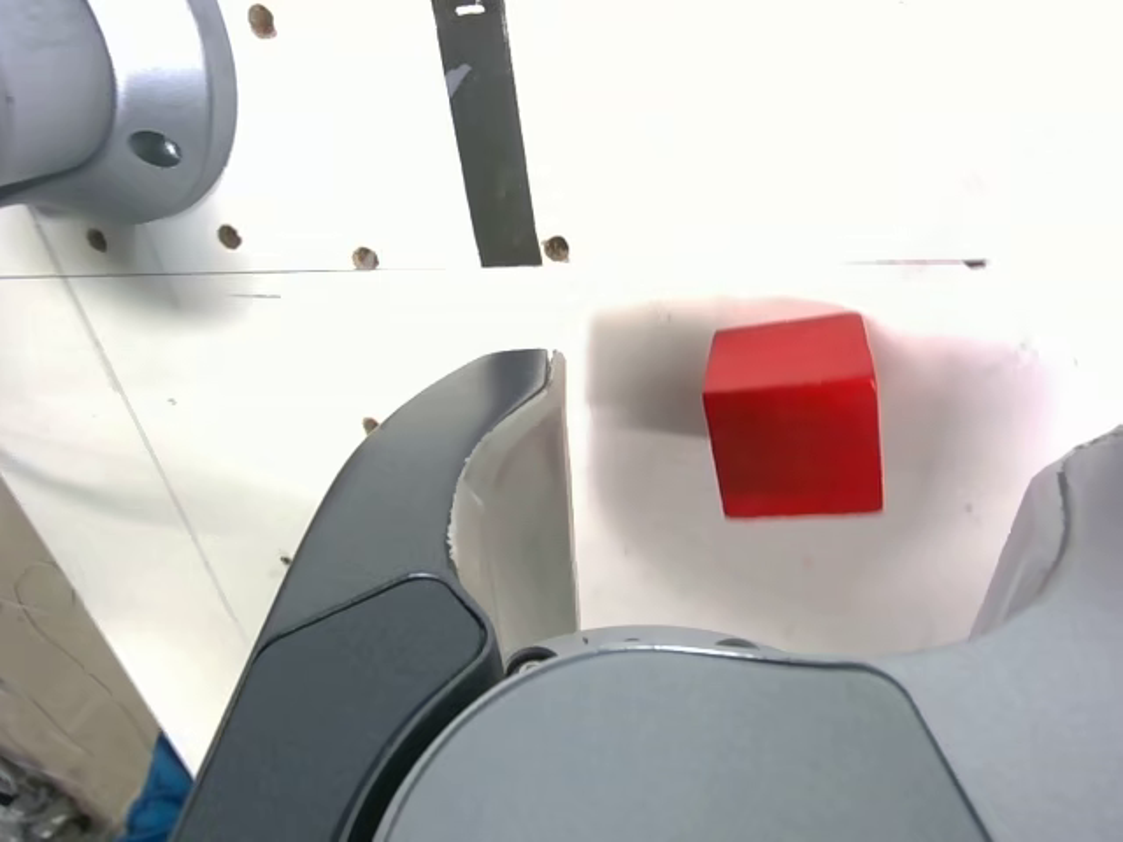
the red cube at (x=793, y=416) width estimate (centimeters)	4
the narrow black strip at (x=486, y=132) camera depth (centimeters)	19
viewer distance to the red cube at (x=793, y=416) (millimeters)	167
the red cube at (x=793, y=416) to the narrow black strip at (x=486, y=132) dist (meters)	0.11
